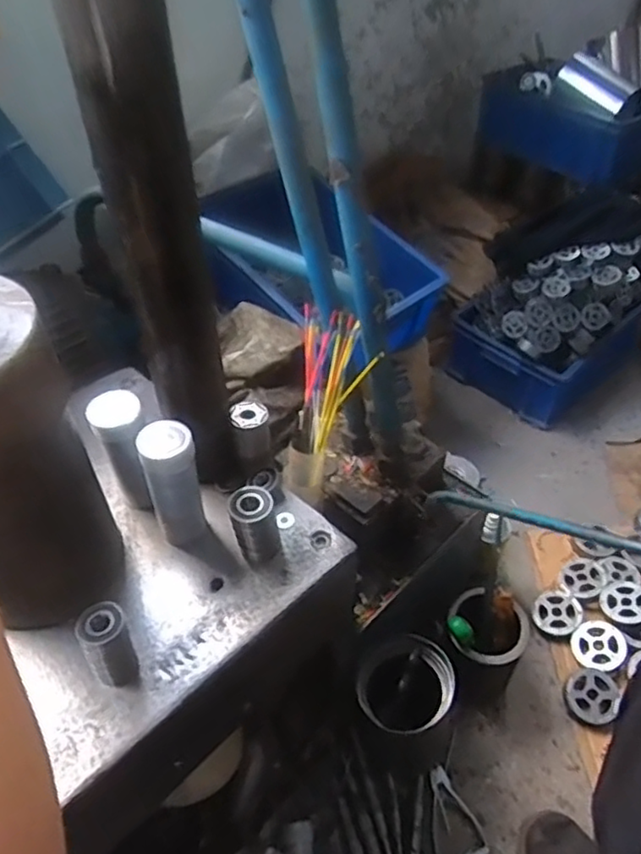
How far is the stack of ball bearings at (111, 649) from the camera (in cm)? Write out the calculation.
Edges: (94, 605), (125, 686)
Actual size ≈ 6.7 cm
Size in the image = √((125 − 94)² + (686 − 605)²) = 87 px
Focal length ≈ 630 px
Depth = focal length × actual size / size in the image = 630 × 6.7 / 87 = 48.5 cm
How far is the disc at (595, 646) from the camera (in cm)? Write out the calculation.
Edges: (570, 646), (628, 646)
Actual size ≈ 9.0 cm
Size in the image = 628 − 570 = 58 px
Depth = focal length × actual size / size in the image = 630 × 9.0 / 58 = 97.8 cm
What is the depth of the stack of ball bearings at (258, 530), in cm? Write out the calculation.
Edges: (247, 486), (262, 563)
Actual size ≈ 7.1 cm
Size in the image = √((262 − 247)² + (563 − 486)²) = 78 px
Depth = focal length × actual size / size in the image = 630 × 7.1 / 78 = 57.3 cm
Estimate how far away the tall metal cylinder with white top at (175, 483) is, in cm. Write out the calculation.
Edges: (158, 420), (191, 545)
Actual size ≈ 11.2 cm
Size in the image = √((191 − 158)² + (545 − 420)²) = 129 px
Depth = focal length × actual size / size in the image = 630 × 11.2 / 129 = 54.7 cm
